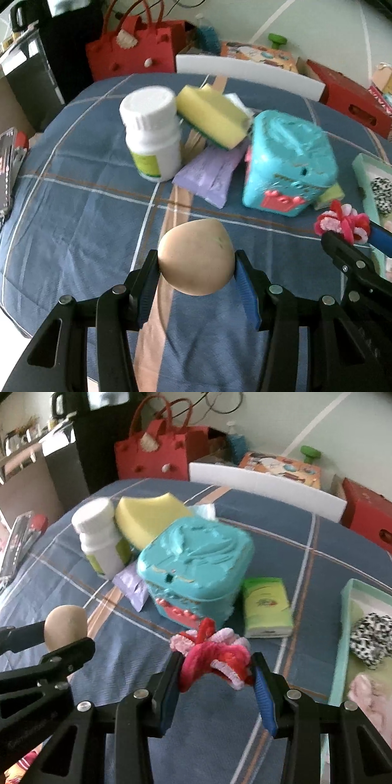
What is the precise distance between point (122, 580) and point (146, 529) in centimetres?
7.9

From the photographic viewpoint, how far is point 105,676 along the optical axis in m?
0.170

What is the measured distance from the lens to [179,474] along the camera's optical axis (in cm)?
49.9

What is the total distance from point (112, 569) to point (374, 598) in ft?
1.138

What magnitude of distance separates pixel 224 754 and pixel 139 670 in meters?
0.111

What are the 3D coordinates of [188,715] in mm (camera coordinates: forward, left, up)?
(145, 9, -109)

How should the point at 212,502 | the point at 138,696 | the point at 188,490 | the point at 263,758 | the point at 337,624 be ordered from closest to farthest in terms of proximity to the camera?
the point at 138,696 < the point at 263,758 < the point at 337,624 < the point at 212,502 < the point at 188,490

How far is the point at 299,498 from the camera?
0.377m

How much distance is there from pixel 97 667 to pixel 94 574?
0.141 metres

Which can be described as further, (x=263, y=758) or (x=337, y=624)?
(x=337, y=624)

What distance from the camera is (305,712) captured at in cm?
5.4

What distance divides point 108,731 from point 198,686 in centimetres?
11.2

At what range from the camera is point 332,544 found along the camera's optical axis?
274 millimetres

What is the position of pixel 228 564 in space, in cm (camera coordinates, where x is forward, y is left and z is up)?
(13.7, -2.3, 1.7)

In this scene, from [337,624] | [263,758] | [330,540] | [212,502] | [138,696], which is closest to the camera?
[138,696]

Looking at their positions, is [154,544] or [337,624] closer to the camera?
[154,544]

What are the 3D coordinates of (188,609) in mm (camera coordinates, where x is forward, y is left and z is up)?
(153, 6, -16)

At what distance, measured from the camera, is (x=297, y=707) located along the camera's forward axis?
0.058 meters

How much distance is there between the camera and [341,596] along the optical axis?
0.679 feet

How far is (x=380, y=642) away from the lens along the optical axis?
0.133 meters

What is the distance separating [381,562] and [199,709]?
0.398 meters

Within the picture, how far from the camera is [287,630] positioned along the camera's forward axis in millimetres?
172

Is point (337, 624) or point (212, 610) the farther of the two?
point (337, 624)
